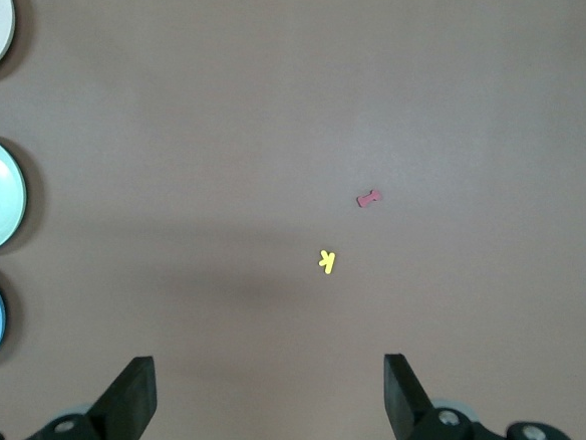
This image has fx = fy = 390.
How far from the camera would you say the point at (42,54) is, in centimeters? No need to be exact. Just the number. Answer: 62
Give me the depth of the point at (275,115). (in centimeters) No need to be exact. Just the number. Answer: 60
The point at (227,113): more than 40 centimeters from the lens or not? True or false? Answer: true
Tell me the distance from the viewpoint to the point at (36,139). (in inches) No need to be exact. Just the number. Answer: 25
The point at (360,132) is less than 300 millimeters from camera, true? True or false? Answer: false
